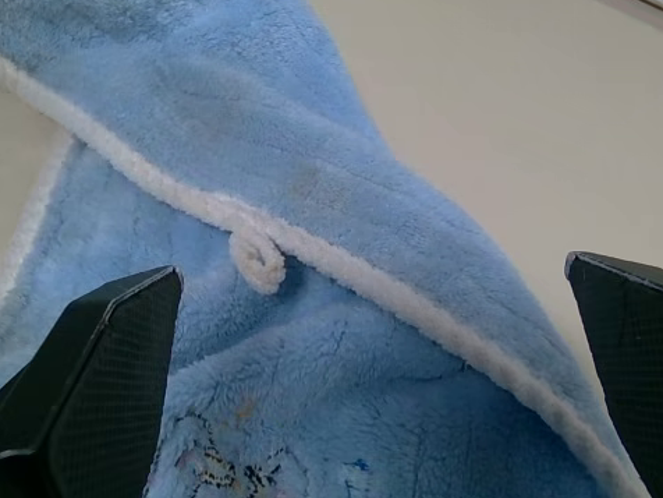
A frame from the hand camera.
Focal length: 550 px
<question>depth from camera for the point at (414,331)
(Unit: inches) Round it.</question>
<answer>5 inches</answer>
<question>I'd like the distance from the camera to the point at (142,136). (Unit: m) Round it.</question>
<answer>0.16 metres</answer>
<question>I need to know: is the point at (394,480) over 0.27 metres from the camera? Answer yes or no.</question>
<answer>no</answer>
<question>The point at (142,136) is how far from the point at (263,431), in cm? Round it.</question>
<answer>10 centimetres</answer>
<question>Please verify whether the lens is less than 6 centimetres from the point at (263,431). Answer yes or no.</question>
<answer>no</answer>
